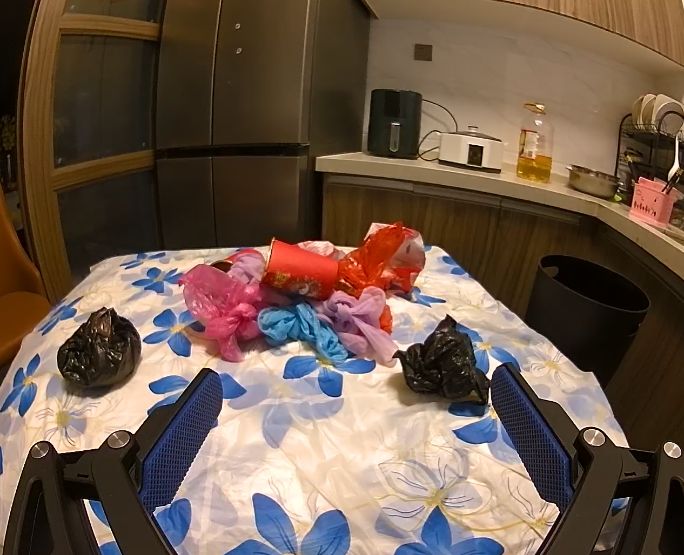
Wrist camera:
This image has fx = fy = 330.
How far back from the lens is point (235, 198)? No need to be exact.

about 112 centimetres

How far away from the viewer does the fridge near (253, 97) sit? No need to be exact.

about 95 centimetres

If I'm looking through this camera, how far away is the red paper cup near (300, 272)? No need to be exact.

about 37 centimetres

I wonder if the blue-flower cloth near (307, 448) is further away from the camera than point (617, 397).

nope

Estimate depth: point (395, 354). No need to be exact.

about 33 centimetres

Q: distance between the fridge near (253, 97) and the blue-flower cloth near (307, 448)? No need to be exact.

about 106 centimetres

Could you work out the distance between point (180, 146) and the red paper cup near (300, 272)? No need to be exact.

about 109 centimetres

